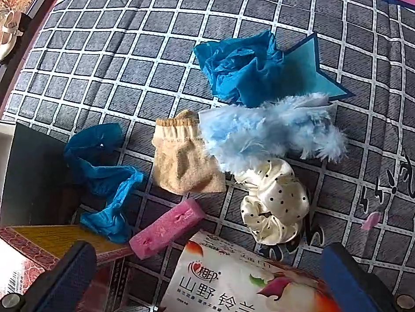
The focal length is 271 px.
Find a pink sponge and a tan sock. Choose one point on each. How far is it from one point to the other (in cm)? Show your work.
Pink sponge: pixel (167, 227), depth ≈ 23.2 cm
Tan sock: pixel (185, 159), depth ≈ 25.5 cm
Offset across the image ≈ 6.3 cm
Depth offset = 25.5 - 23.2 = 2.3 cm
Straight-line distance = sqrt(offset across the image^2 + depth offset^2) = sqrt(6.3^2 + 2.3^2) = 6.7 cm
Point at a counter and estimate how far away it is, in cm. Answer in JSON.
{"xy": [402, 110], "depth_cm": 24.8}
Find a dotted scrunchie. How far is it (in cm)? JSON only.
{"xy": [273, 201], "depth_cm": 20.9}
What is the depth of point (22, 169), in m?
0.235
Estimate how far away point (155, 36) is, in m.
0.320
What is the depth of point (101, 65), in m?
0.324
